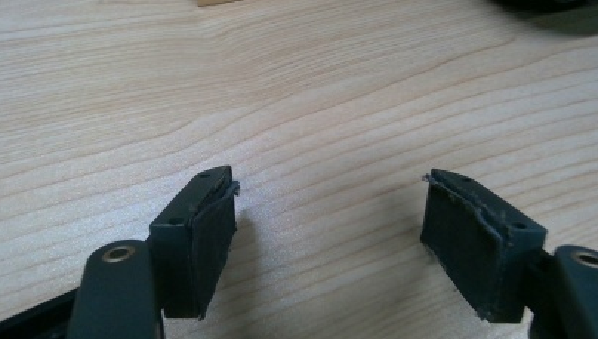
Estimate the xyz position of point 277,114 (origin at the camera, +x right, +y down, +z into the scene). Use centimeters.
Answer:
(-0.9, -2.2, 13.1)

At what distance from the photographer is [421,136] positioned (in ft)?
0.415

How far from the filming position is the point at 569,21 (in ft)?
0.537

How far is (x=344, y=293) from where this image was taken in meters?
0.097

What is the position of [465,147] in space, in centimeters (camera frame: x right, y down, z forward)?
(6.5, -0.9, 12.4)

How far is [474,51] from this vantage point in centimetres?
15.2

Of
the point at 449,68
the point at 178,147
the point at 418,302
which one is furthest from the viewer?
the point at 449,68

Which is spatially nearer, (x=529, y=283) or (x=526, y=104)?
(x=529, y=283)

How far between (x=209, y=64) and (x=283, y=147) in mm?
56

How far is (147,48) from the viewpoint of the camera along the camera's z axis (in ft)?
0.492

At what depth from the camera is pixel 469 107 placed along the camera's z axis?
0.134 meters

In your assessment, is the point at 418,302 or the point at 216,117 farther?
the point at 216,117

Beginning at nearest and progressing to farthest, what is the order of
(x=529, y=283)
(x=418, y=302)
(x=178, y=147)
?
1. (x=529, y=283)
2. (x=418, y=302)
3. (x=178, y=147)

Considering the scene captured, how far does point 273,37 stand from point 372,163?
8.1cm

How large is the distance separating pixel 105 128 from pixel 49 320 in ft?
0.280

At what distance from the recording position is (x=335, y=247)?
0.343 ft

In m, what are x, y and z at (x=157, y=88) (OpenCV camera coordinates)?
(-0.061, -0.035, 0.138)

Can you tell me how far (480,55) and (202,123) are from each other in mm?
131

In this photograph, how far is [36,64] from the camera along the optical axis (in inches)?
5.67

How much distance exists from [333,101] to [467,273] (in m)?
0.085

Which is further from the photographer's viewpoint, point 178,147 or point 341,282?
point 178,147

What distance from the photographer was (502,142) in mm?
126

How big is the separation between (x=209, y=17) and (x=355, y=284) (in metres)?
0.144
